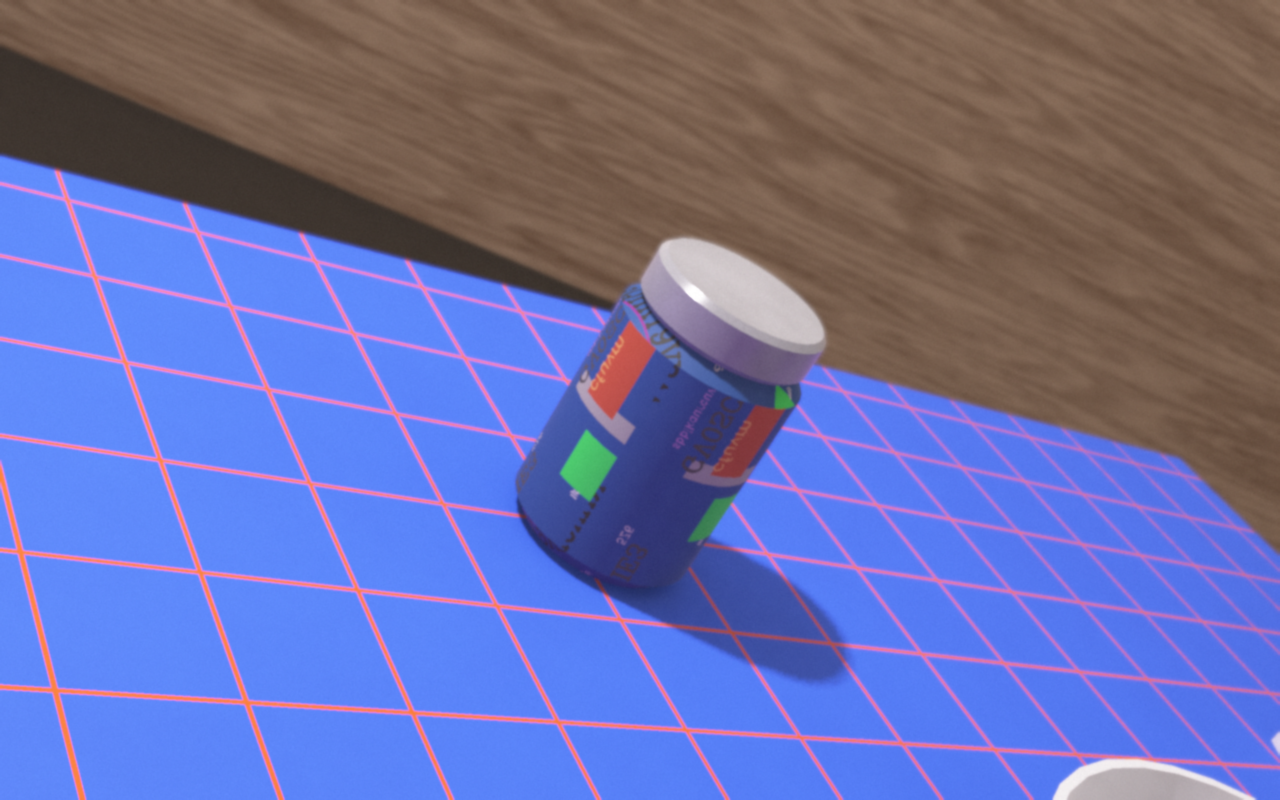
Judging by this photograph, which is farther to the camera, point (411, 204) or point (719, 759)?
point (411, 204)

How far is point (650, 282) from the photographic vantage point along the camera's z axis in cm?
48.4

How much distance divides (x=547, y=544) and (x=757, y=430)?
0.07 m

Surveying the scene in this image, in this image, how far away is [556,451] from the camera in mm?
500

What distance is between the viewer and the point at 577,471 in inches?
19.42

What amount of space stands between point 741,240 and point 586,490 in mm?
2857

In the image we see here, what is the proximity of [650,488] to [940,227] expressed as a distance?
2978 mm

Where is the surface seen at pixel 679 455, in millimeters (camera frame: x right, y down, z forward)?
(11, 16, 482)

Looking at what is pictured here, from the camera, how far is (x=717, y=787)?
450mm

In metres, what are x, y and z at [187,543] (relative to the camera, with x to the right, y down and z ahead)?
(-0.113, 0.036, 0.421)

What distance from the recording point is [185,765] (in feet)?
1.17

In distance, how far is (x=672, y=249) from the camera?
48.9 centimetres

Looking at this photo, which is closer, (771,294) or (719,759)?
(719,759)

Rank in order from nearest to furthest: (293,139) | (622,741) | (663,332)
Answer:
(622,741), (663,332), (293,139)

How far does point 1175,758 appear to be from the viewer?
24.11 inches

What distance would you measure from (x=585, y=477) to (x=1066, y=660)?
0.24 meters

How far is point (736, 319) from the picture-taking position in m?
0.47

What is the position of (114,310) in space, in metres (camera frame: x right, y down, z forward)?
(-0.154, -0.026, 0.494)

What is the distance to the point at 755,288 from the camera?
498 mm

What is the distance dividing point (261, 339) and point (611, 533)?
128 mm

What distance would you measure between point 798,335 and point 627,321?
49mm

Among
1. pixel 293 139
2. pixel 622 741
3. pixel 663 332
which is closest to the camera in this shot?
pixel 622 741

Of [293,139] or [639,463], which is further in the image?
[293,139]
